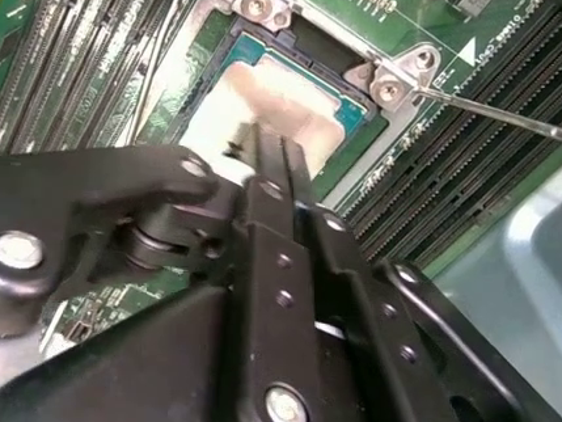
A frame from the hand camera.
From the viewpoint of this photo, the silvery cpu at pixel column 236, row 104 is 154 mm away.
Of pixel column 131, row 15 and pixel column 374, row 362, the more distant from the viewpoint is pixel column 131, row 15.
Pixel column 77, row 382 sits 57 mm from the camera.
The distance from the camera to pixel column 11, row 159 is 80 mm.
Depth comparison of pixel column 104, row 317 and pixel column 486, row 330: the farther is pixel column 104, row 317.
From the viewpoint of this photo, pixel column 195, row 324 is 76 mm away.
